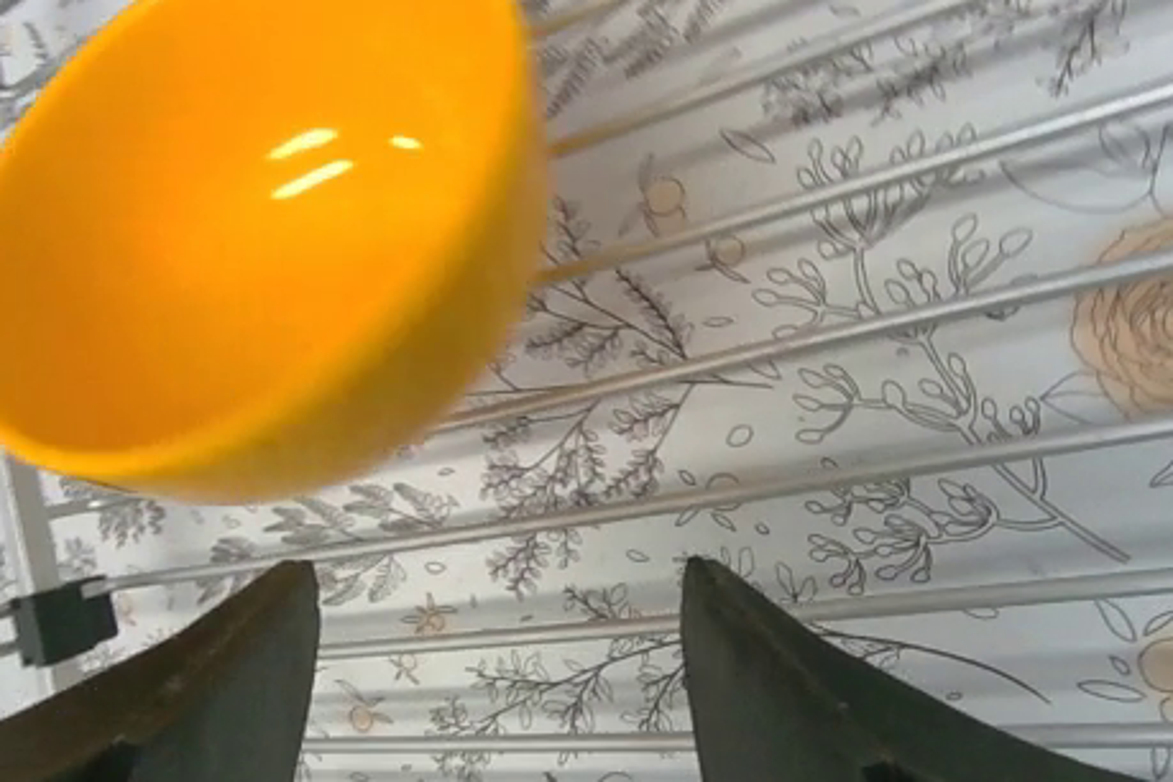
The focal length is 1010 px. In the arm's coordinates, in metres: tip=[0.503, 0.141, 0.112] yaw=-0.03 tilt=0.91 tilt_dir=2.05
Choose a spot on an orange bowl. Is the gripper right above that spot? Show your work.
Orange bowl: at (246, 246)
Spot straight below the gripper: (722, 500)
Error right in the picture ≈ -0.084 m
Error up in the picture ≈ 0.057 m
Picture right, in the arm's axes = (cos(yaw), sin(yaw)) = (cos(-0.03), sin(-0.03)) = (1.000, -0.030)
Picture up, in the arm's axes = (-sin(yaw), cos(yaw)) = (0.030, 1.000)
Move = error right × picture right + error up × picture up = -0.084 × (1.000, -0.030) + 0.057 × (0.030, 1.000) = (-0.082, 0.060) m
Goal = tip + move = (0.503, 0.141) + (-0.082, 0.060) = (0.421, 0.201) m
Length of the move = √((-0.082)² + 0.060²) = 0.102 m
Lined up (within 0.02 m)? 0.102 ≥ 0.02, so no
